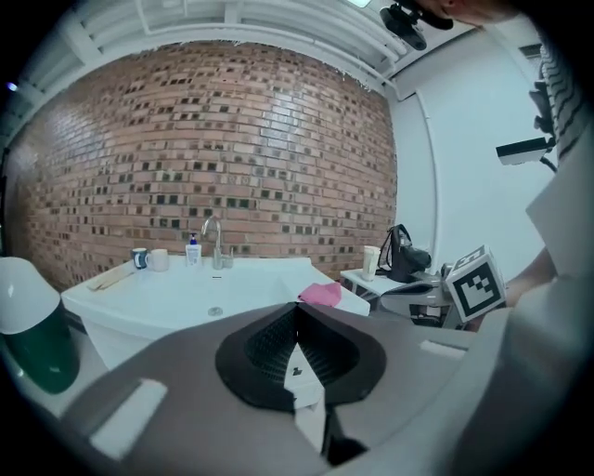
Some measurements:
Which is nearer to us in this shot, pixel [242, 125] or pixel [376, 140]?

pixel [242, 125]

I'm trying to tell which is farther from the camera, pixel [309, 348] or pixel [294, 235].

pixel [294, 235]

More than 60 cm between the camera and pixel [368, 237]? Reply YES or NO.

YES

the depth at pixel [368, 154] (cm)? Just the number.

95.5

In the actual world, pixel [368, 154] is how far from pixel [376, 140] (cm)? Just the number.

21.5

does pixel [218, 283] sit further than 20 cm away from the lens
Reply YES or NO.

YES

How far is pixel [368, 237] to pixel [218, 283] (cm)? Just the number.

104.8

